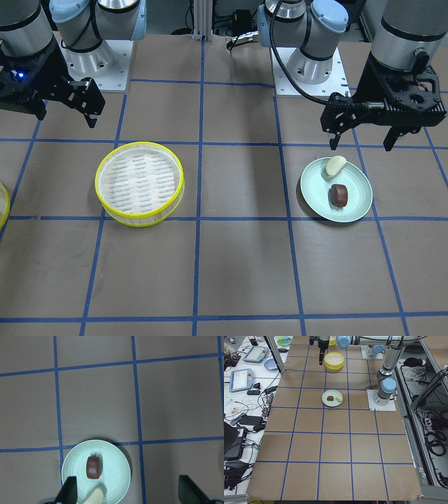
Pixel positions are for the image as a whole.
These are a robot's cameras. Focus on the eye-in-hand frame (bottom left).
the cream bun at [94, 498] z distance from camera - 46.1 cm.
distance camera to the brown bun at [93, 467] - 46.3 cm.
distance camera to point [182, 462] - 48.2 cm.
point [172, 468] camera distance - 48.5 cm.
